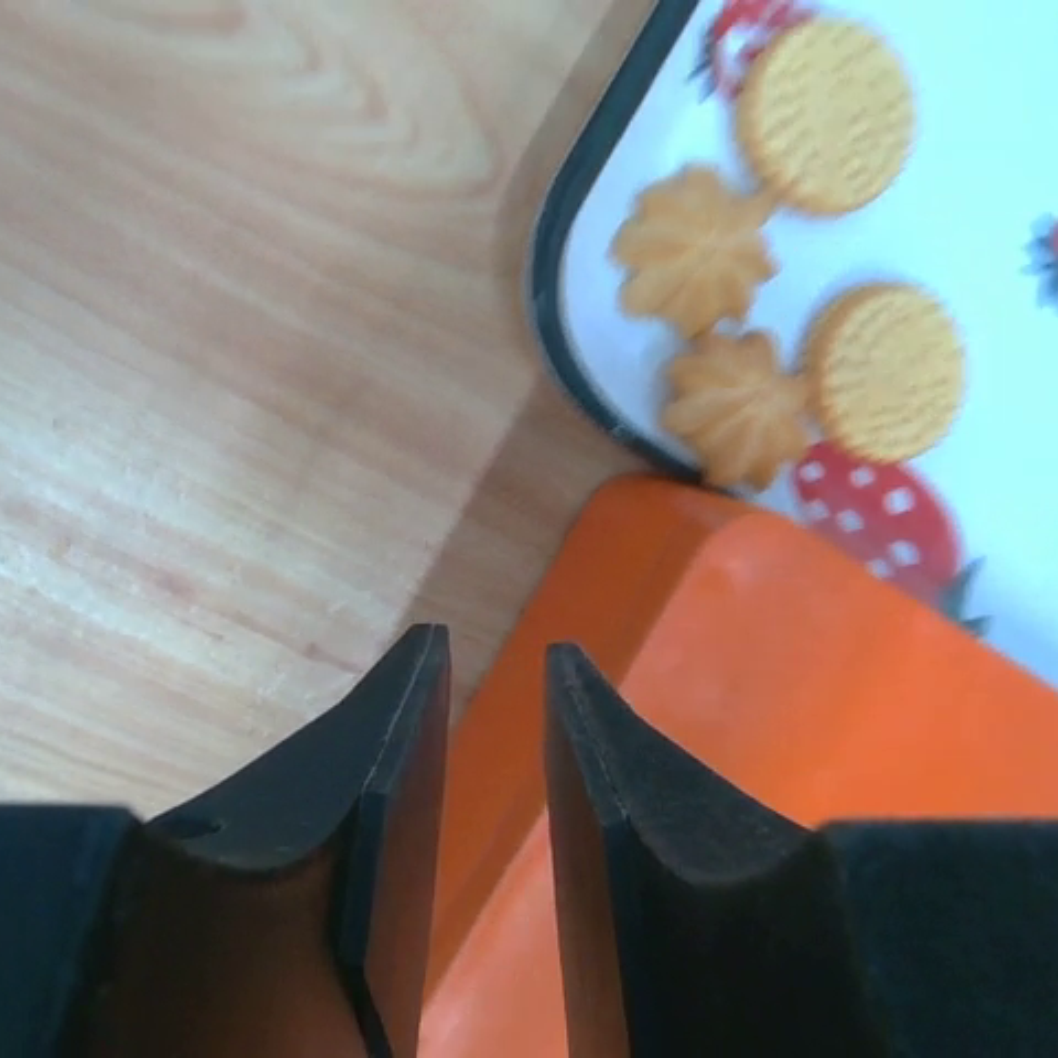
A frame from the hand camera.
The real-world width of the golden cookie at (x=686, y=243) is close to 0.037 m.
